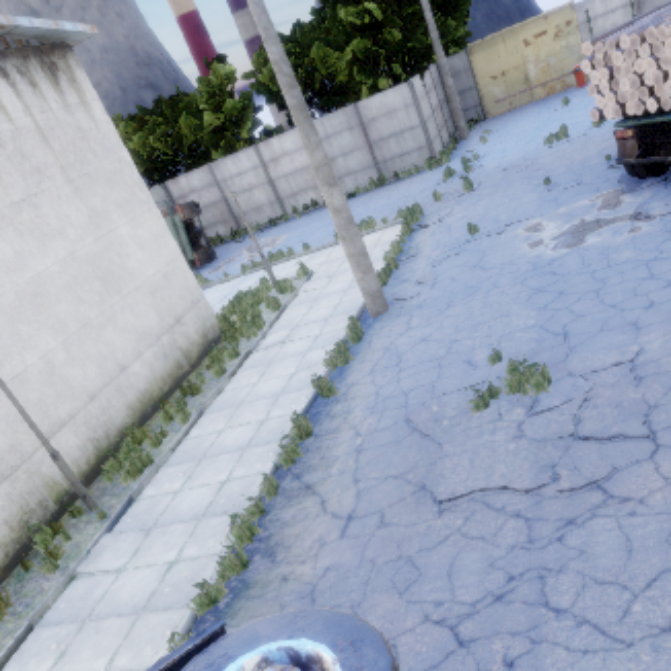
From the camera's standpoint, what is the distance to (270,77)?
1424 inches

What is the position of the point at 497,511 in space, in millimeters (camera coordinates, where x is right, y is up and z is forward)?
(2014, -2192, 7774)

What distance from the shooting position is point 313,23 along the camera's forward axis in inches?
1481

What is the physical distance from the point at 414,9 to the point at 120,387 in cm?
2878

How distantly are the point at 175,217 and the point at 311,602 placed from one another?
25.7 meters

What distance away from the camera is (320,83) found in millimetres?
36604

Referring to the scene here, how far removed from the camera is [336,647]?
3274 mm

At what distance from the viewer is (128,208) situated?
17765mm

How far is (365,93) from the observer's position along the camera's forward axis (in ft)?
113

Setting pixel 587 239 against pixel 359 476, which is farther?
pixel 587 239

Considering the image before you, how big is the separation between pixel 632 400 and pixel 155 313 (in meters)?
12.3

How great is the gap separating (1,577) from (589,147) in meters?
21.7

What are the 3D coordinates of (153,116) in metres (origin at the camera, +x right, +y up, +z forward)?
(-9.78, 11.66, 39.61)

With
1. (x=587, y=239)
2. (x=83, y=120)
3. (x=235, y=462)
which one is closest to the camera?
(x=235, y=462)

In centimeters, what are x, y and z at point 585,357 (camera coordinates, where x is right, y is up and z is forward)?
(402, -38, 1027)

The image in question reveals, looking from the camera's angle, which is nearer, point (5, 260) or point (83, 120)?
point (5, 260)

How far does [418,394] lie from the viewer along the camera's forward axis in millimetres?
11539

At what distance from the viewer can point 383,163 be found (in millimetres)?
33615

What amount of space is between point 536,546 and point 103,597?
6.48 metres

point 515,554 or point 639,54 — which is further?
point 639,54

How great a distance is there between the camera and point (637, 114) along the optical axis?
1585cm

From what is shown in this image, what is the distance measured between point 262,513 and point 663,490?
18.8 ft

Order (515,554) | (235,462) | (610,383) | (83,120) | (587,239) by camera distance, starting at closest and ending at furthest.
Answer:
1. (515,554)
2. (610,383)
3. (235,462)
4. (587,239)
5. (83,120)
